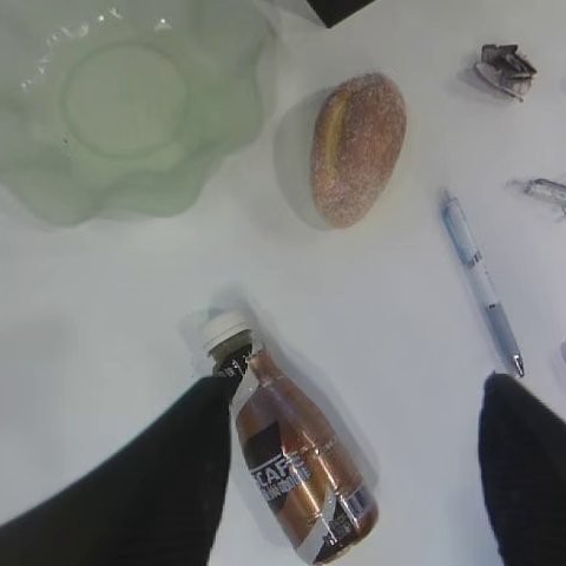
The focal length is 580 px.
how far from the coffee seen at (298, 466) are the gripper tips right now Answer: Approx. 10 inches.
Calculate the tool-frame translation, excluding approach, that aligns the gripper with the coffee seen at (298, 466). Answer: 1 inch to the left; 7 inches down.
